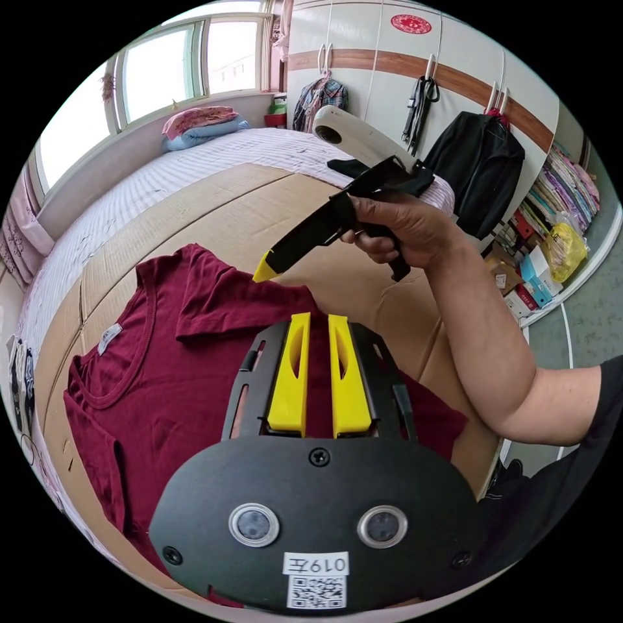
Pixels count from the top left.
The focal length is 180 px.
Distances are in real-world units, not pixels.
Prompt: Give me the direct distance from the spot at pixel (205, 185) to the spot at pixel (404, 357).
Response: 118.7 cm

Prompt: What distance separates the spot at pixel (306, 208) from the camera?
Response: 62.2 cm

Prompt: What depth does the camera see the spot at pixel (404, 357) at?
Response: 39.2 cm

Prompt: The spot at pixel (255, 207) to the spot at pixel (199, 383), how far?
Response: 63.3 cm

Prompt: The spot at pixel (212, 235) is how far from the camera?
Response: 53.7 cm

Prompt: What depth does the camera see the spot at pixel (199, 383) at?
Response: 32.2 cm

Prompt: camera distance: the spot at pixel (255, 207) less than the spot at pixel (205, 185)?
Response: Yes

